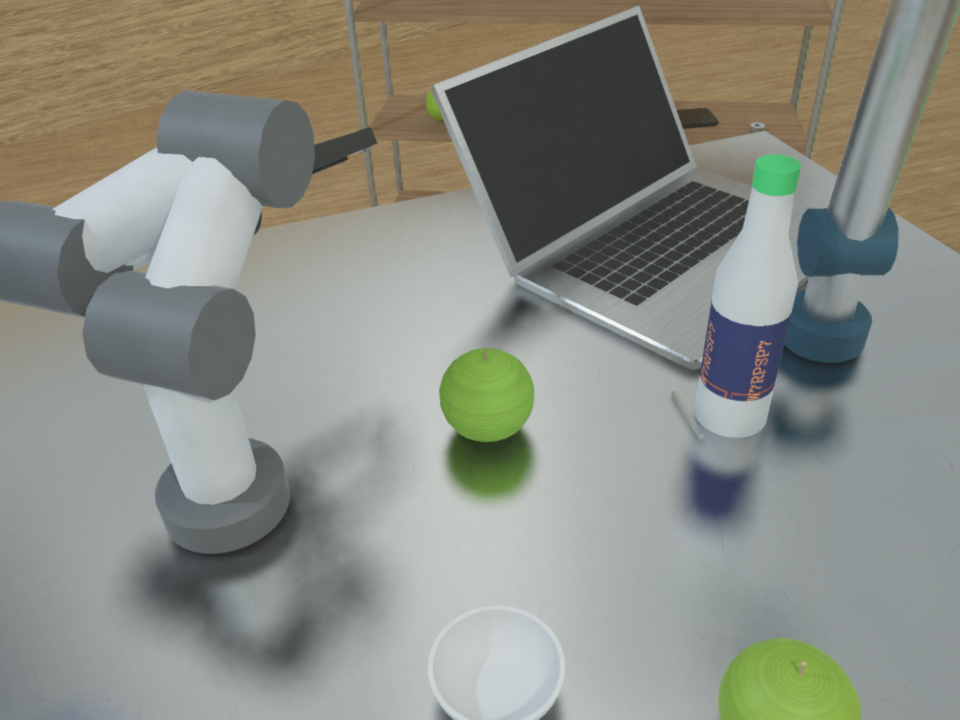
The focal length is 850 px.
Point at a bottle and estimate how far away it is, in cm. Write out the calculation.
Location: (751, 308)
Edges: (714, 286), (792, 304)
Size in pixels = sqrt((792 - 714)**2 + (304 - 286)**2) = 80 px
Real size ~ 5.8 cm
Depth = focal length * real size / size in pixels = 850 * 5.8 / 80 = 61.6 cm
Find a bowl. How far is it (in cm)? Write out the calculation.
Location: (496, 665)
Edges: (428, 663), (564, 663)
Size in pixels = 564 - 428 = 136 px
Real size ~ 8.3 cm
Depth = focal length * real size / size in pixels = 850 * 8.3 / 136 = 51.9 cm
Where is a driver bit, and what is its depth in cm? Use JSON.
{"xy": [687, 415], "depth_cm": 72.1}
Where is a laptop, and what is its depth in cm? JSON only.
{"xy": [599, 184], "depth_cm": 97.2}
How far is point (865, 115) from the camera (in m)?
0.64
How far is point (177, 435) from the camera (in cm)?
57.9
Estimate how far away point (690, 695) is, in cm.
52.6
